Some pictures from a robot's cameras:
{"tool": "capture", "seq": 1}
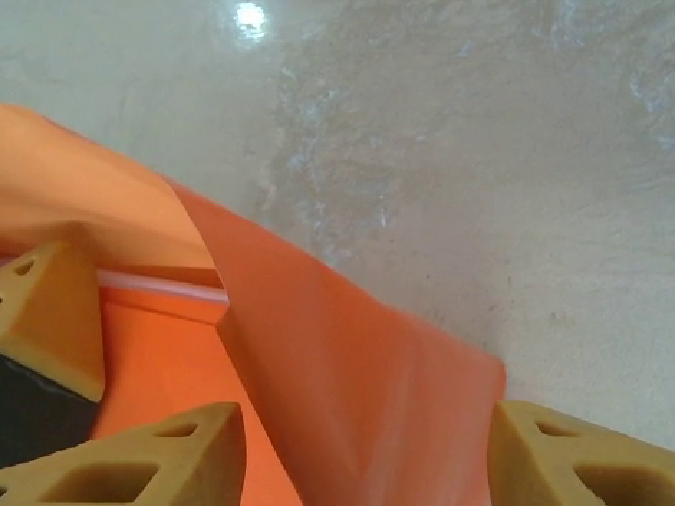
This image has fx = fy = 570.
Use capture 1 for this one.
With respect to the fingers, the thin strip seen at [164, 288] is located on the left.
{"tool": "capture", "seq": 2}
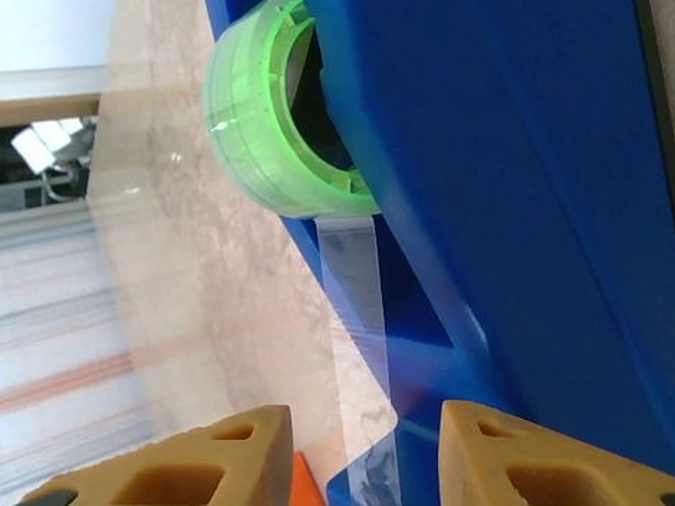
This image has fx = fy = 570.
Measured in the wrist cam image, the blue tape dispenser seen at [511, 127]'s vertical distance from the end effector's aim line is five centimetres up.
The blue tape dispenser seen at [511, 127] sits nine centimetres from the camera.
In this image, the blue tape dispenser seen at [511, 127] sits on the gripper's right.
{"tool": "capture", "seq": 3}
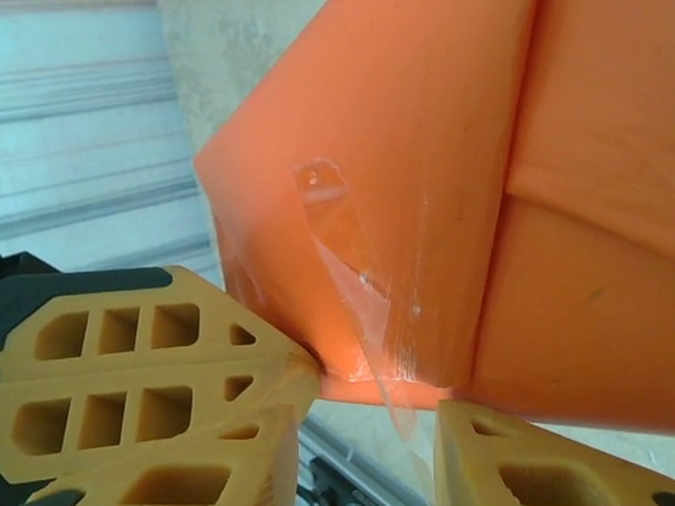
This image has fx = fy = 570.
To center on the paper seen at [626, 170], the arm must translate right.
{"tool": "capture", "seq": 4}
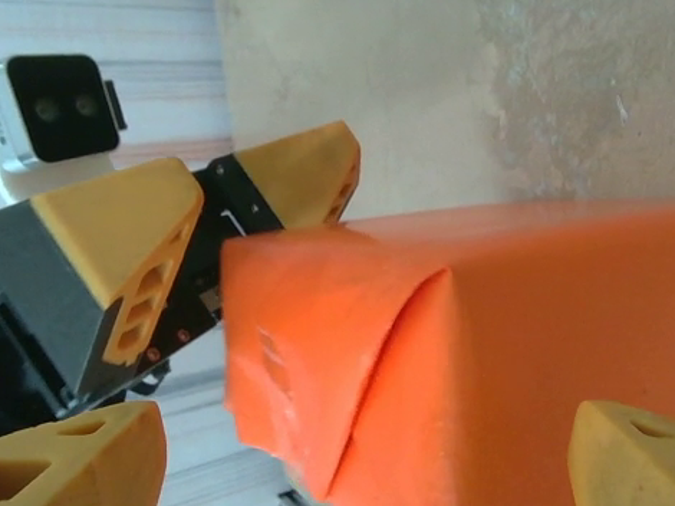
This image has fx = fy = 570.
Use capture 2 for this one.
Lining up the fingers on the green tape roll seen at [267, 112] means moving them two centimetres to the left and five centimetres up.
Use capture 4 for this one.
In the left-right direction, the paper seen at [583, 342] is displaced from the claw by four centimetres to the right.
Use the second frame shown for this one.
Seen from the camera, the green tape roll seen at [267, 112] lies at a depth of eight centimetres.
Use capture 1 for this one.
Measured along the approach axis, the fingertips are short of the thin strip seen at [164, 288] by five centimetres.
